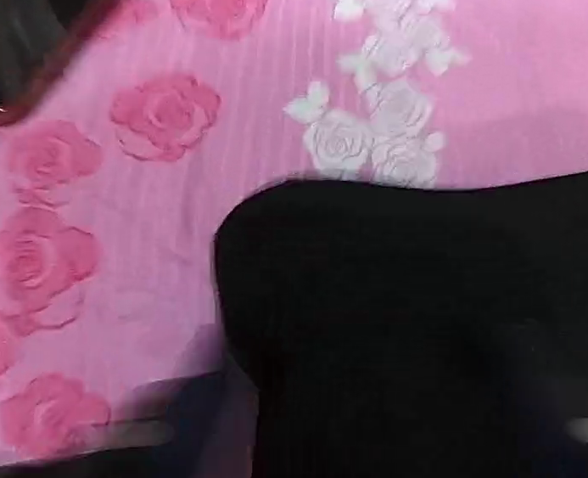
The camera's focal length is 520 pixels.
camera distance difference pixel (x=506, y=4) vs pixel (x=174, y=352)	0.082 m
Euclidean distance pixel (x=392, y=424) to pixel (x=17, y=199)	0.137 m
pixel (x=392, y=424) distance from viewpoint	0.130 m
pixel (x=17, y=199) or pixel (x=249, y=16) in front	pixel (x=17, y=199)
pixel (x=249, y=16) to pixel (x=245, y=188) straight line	0.079 m
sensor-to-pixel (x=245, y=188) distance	0.179 m
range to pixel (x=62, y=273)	0.157 m
